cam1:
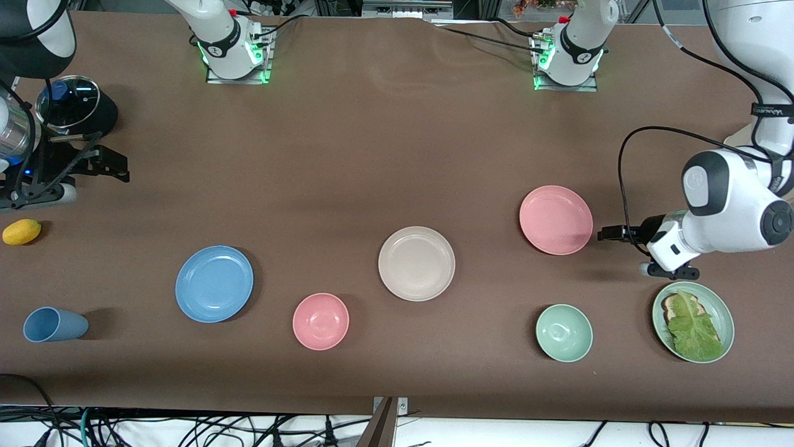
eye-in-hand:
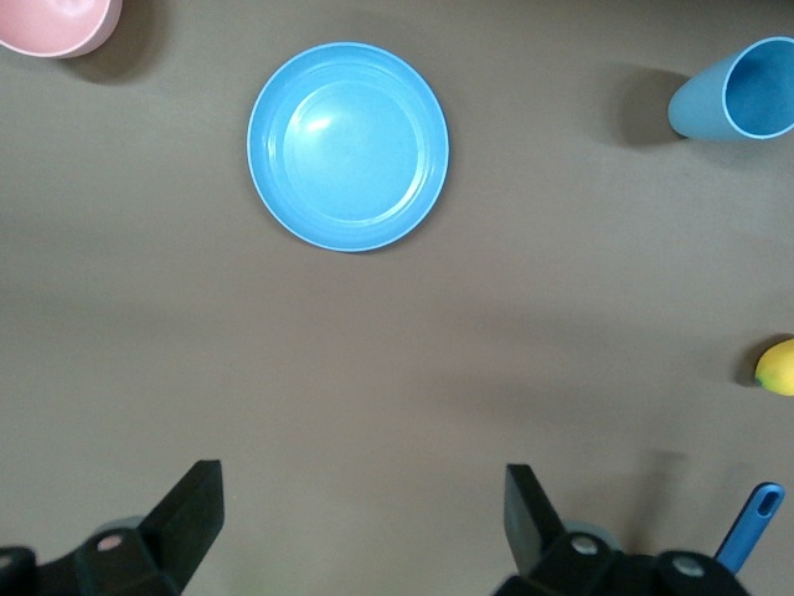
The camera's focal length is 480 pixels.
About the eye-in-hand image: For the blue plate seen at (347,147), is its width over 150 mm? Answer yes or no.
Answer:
Yes
